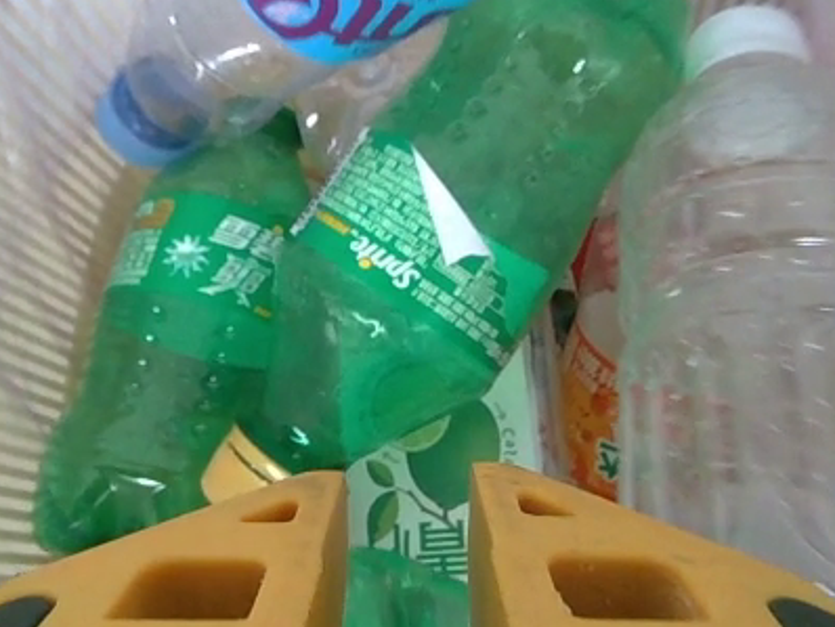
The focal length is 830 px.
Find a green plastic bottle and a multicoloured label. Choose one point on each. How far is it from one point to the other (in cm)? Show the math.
Green plastic bottle: at (424, 258), depth ≈ 17.8 cm
Multicoloured label: at (202, 248), depth ≈ 22.9 cm
Offset across the image ≈ 6.0 cm
Depth offset = 22.9 - 17.8 = 5.1 cm
Distance = √(offset across the image² + depth offset²) = √(6.0² + 5.1²) = 7.9 cm
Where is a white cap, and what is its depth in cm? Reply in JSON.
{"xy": [747, 28], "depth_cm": 20.3}
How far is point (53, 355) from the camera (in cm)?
23.8
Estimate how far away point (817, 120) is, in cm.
16.4
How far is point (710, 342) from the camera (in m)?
0.14
